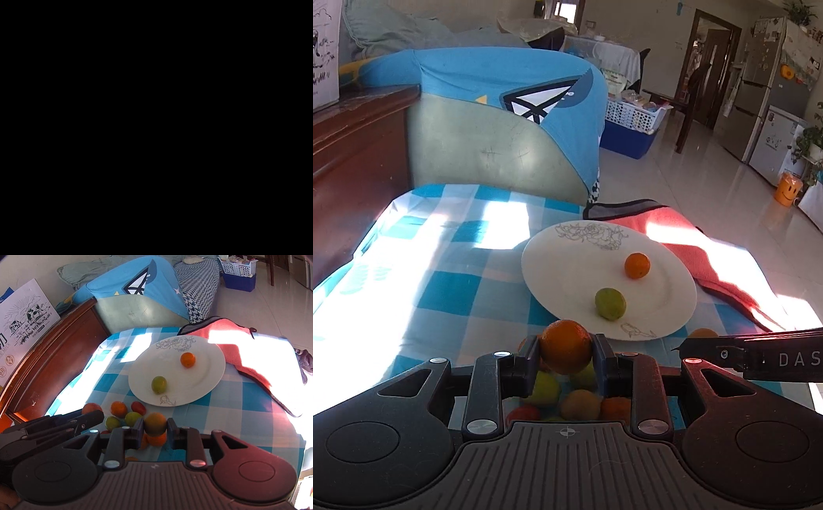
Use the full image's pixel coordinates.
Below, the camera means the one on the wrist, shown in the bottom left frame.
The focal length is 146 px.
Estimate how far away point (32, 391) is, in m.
0.30
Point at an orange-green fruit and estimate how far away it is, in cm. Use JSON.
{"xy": [155, 426], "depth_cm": 13.1}
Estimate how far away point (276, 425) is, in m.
0.16
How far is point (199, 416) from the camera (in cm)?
22.0
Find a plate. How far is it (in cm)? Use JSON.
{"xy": [207, 377], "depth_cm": 24.9}
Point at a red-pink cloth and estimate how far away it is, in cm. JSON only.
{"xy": [234, 347], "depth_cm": 25.4}
